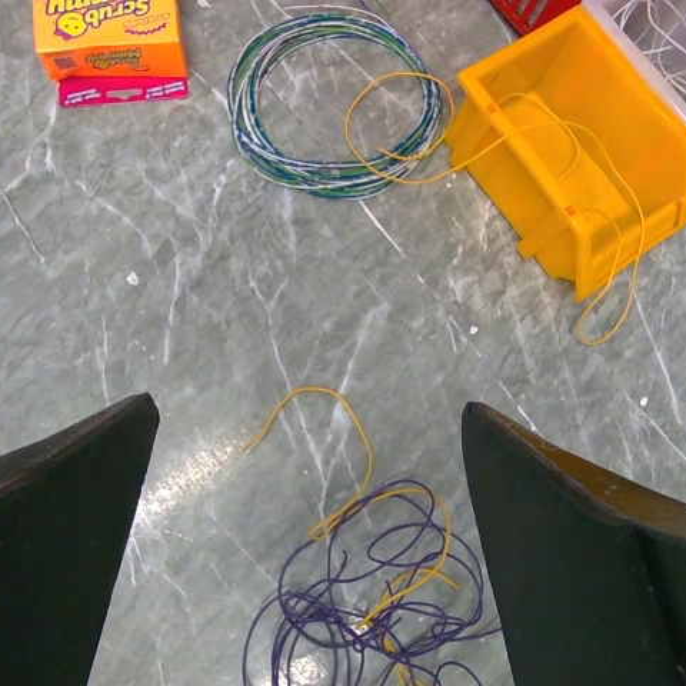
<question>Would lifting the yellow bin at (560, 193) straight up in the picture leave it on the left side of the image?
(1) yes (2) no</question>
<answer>(2) no</answer>
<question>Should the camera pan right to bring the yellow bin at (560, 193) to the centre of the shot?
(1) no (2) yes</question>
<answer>(2) yes</answer>
